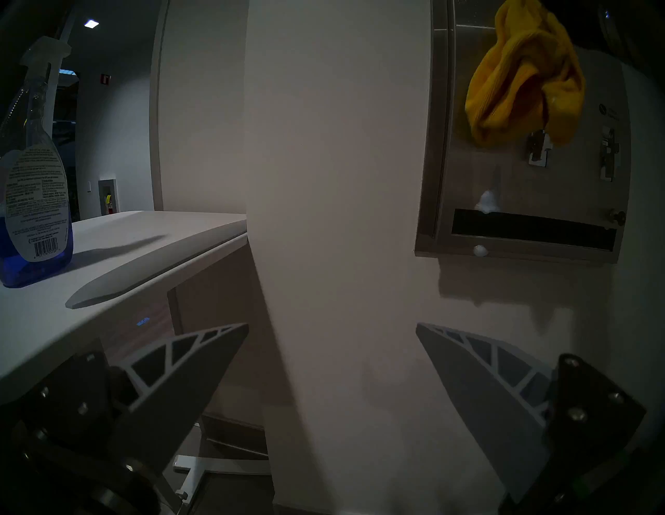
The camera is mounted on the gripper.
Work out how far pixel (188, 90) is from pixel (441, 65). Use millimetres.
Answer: ~676 mm
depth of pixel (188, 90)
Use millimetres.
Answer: ~626 mm
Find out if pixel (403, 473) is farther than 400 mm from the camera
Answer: Yep
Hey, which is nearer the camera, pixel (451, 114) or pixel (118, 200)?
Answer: Pixel (451, 114)
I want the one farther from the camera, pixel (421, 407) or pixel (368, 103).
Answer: Pixel (421, 407)
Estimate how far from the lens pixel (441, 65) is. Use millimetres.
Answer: ~295 mm
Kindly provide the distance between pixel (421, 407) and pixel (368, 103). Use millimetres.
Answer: ~550 mm
